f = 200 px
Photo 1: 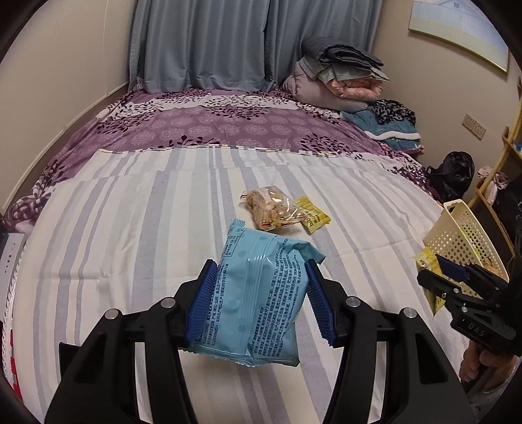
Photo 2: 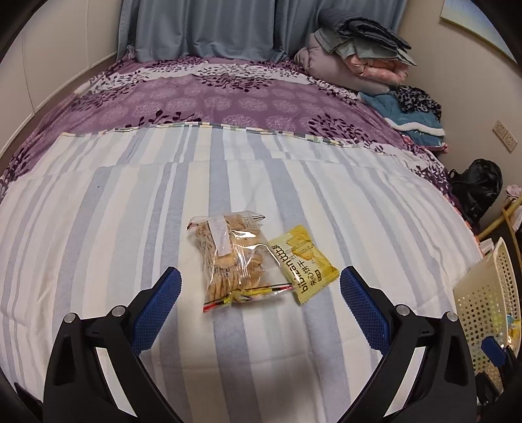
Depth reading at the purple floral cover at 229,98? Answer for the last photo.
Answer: 0.580 m
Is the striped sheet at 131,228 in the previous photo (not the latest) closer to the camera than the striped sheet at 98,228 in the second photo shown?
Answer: No
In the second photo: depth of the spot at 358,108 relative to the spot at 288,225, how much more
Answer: 0.559 m
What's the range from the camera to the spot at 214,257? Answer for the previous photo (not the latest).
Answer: 0.270 m
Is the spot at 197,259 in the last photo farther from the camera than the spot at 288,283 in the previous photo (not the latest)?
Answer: Yes
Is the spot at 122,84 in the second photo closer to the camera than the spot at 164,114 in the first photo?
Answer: Yes
